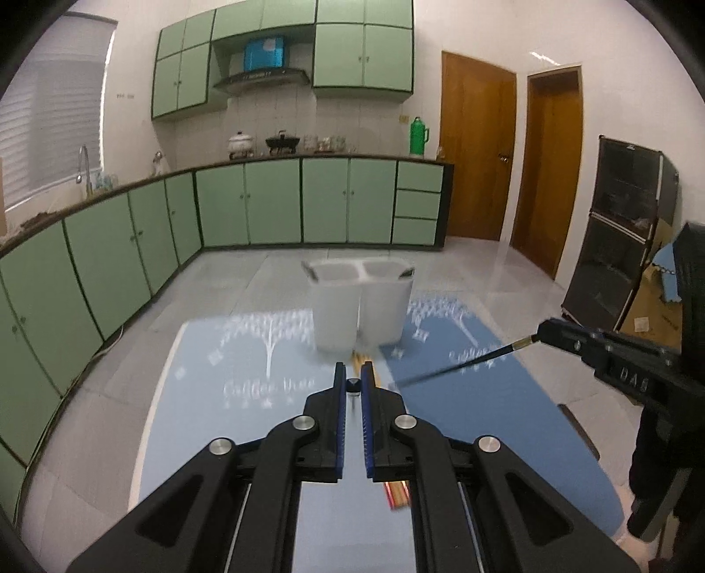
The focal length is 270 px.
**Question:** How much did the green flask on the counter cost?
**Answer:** Can't tell from the photo

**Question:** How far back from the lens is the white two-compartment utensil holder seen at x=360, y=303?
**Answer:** Approximately 0.39 m.

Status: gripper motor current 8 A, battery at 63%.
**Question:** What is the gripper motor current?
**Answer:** 8 A

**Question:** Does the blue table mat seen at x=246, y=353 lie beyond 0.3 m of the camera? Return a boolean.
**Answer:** True

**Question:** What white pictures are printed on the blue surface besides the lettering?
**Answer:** Trees and small square shapes

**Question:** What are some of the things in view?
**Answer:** Green cabinets, brown doors, a white container, a green flask, pots, a faucet and robot grippers

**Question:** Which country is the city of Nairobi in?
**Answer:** Nairobi is in Kenya.

